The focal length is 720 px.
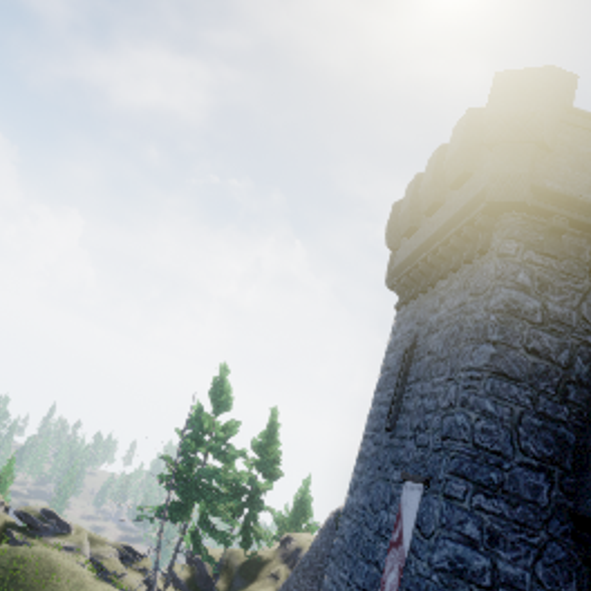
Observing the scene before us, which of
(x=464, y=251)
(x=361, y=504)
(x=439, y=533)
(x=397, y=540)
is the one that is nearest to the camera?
(x=439, y=533)

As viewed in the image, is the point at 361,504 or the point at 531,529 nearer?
the point at 531,529

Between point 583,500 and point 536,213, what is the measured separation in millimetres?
5502

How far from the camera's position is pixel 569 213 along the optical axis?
16.0 meters

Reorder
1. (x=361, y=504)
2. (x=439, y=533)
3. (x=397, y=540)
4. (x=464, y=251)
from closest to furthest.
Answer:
(x=439, y=533) < (x=397, y=540) < (x=464, y=251) < (x=361, y=504)

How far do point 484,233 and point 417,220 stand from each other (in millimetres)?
6147

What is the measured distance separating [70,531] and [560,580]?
97.6 ft

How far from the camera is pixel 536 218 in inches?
642

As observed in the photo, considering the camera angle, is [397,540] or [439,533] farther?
[397,540]

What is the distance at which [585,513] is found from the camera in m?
14.7

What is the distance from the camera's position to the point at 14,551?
27818mm

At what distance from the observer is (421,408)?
18673 millimetres

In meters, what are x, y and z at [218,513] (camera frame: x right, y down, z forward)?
(-4.37, 10.75, 40.59)

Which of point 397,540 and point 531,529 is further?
point 397,540

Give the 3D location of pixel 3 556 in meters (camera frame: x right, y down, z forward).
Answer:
(-10.79, 9.10, 27.53)

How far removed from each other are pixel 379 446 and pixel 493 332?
23.5ft

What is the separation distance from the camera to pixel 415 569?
15.7 metres

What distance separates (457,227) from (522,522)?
266 inches

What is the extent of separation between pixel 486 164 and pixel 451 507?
7.47 meters

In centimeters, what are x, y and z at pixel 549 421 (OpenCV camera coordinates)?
(478, 217, 1560)

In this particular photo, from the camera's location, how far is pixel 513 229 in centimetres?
1631

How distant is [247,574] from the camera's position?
46.8 m

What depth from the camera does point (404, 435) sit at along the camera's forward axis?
1960 cm
